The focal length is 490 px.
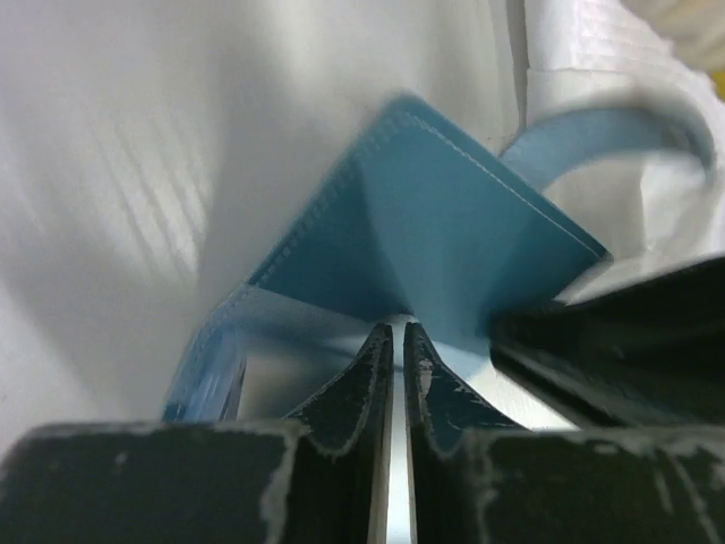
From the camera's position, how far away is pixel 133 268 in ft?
0.400

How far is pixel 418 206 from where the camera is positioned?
0.146 m

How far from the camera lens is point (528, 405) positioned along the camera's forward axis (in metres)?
0.216

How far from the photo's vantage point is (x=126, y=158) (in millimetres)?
117

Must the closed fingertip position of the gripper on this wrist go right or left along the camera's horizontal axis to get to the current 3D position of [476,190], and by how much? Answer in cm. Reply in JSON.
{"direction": "right", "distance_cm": 2.5}

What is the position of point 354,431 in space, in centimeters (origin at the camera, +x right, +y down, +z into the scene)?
(-0.1, 2.4, 7.3)

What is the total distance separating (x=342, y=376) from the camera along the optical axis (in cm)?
10.2

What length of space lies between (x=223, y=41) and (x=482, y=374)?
0.143 metres

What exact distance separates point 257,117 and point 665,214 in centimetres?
17.0

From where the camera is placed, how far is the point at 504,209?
0.154 metres

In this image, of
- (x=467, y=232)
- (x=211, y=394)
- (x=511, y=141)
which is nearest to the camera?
(x=211, y=394)

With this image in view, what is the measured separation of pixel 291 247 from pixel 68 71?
6.3cm

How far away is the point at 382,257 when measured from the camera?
14.8 cm

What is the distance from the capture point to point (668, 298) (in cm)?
13.6

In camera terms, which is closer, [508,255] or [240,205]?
[240,205]

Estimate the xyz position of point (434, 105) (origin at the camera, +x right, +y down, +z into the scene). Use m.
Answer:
(0.025, -0.057, 0.167)

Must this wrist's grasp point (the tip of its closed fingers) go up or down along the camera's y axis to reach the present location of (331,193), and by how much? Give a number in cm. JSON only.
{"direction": "up", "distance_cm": 4.1}

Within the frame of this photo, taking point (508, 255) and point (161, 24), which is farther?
point (508, 255)

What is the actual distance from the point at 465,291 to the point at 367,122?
63 millimetres

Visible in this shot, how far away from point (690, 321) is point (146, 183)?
0.148m

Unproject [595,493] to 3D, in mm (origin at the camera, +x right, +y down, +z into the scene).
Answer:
(15, 14, 30)

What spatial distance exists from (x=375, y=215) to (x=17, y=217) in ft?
0.274

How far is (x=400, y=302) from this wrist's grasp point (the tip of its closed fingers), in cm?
1.2

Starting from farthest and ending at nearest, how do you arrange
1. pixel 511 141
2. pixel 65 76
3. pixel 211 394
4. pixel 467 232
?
pixel 511 141
pixel 467 232
pixel 211 394
pixel 65 76

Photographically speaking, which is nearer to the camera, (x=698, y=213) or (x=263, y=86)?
(x=263, y=86)

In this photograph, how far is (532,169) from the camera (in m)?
0.186

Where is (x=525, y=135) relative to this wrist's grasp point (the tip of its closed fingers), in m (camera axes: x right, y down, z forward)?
(0.053, -0.073, 0.039)
